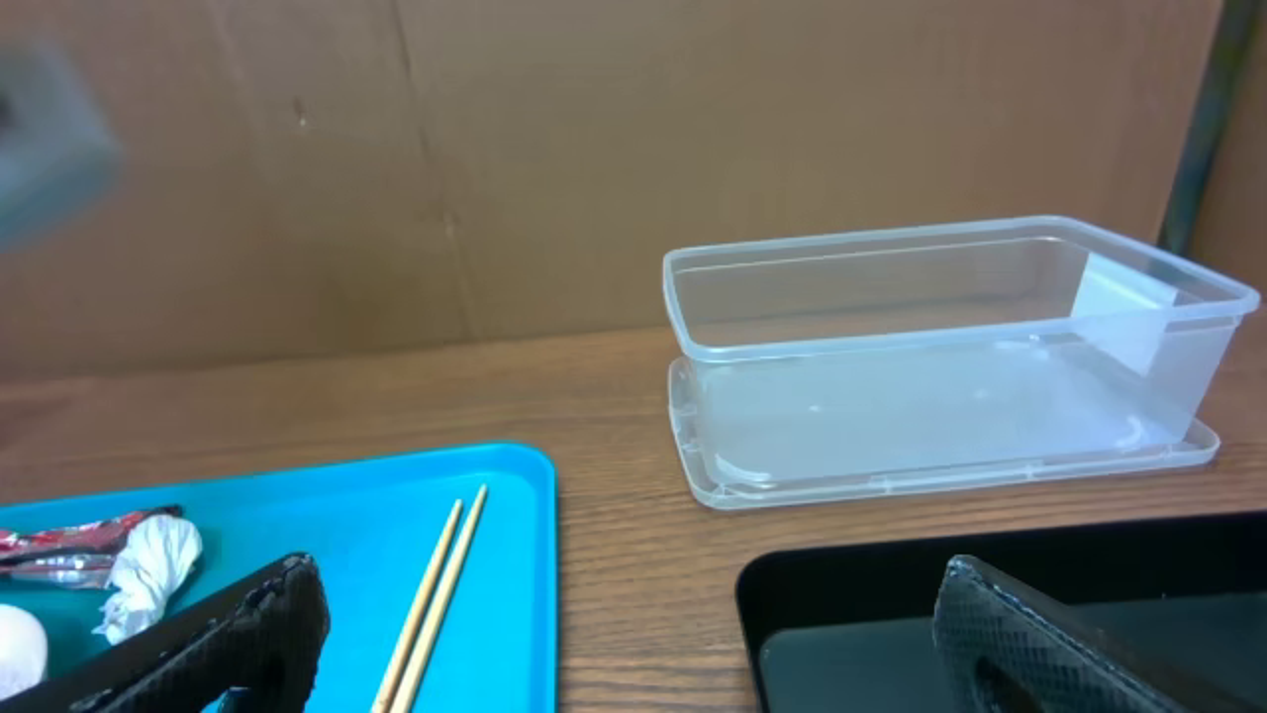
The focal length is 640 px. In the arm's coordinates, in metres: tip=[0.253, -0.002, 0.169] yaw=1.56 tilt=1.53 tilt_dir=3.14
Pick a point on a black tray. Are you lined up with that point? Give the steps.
Black tray: at (1163, 577)
Going straight down, the gripper lands: below the picture
Error right in the picture ≈ 0.232 m
Error up in the picture ≈ 0.151 m
Picture right, in the arm's axes = (cos(yaw), sin(yaw)) = (cos(1.56), sin(1.56)) = (0.011, 1.000)
Picture up, in the arm's axes = (-sin(yaw), cos(yaw)) = (-1.000, 0.011)
Move = error right × picture right + error up × picture up = 0.232 × (0.011, 1.000) + 0.151 × (-1.000, 0.011) = (-0.148, 0.234) m
Goal = tip + move = (0.253, -0.002) + (-0.148, 0.234) = (0.105, 0.232) m
Distance to move = √((-0.148)² + 0.234²) = 0.277 m
Lined up (within 0.02 m)? 0.277 ≥ 0.02, so no
